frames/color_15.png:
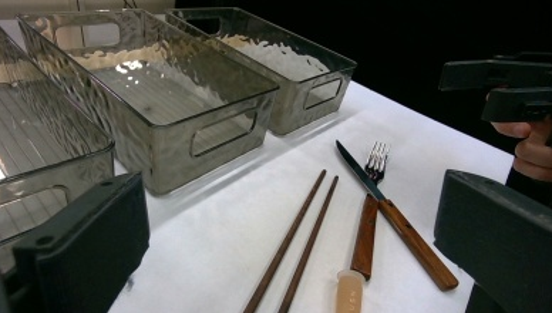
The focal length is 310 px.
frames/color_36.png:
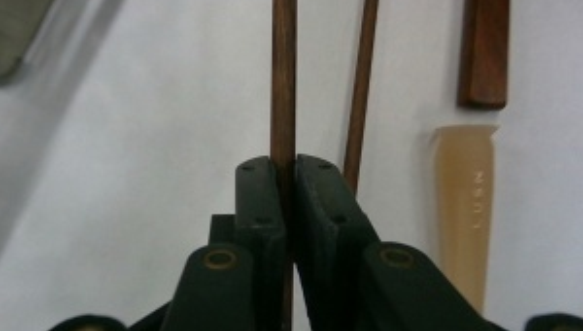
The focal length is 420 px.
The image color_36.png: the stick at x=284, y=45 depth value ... 9.2 cm
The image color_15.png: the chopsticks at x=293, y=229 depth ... 27.5 cm
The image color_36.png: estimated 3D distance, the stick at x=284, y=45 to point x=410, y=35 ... 9.6 cm
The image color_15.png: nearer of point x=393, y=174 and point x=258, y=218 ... point x=258, y=218
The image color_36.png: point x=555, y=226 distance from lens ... 17.1 cm
